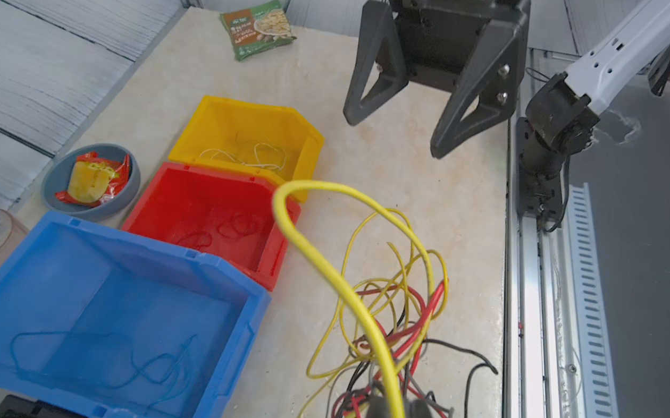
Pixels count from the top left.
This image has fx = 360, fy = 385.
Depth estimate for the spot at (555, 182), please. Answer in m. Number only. 0.515
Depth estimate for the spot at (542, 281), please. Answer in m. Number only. 0.457
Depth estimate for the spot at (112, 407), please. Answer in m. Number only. 0.325
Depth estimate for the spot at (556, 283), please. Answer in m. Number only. 0.450
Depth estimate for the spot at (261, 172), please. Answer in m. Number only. 0.482
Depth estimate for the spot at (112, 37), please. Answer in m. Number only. 0.706
